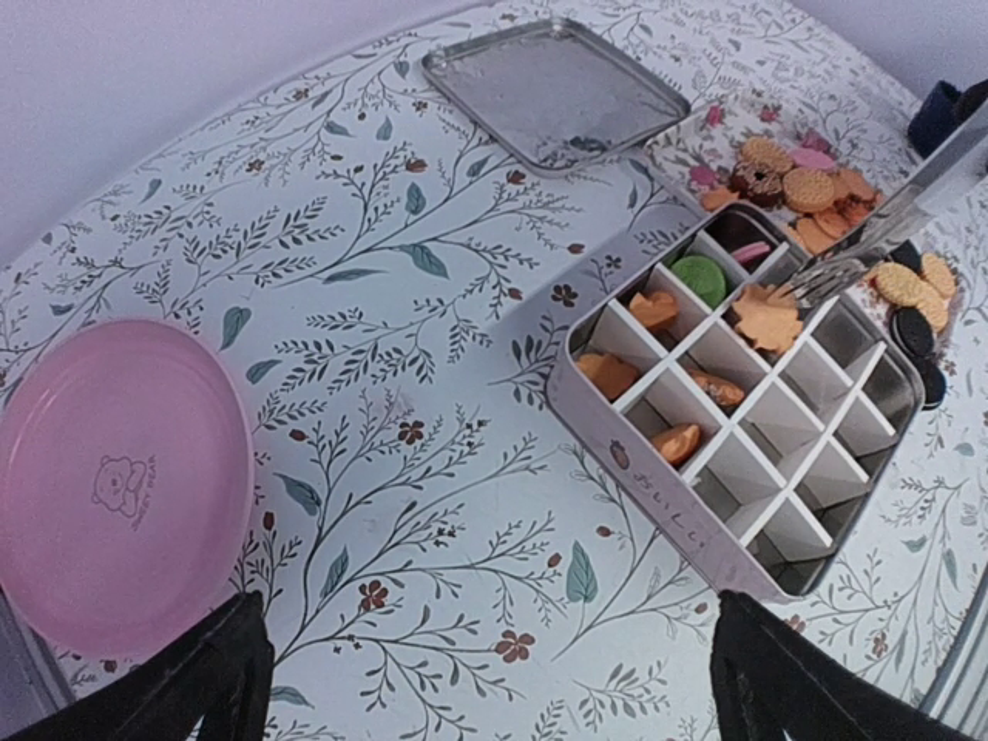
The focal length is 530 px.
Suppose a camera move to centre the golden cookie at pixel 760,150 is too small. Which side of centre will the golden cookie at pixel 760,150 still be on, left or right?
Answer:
right
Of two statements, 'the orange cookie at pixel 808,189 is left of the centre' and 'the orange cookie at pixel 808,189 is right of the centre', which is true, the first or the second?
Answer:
the second
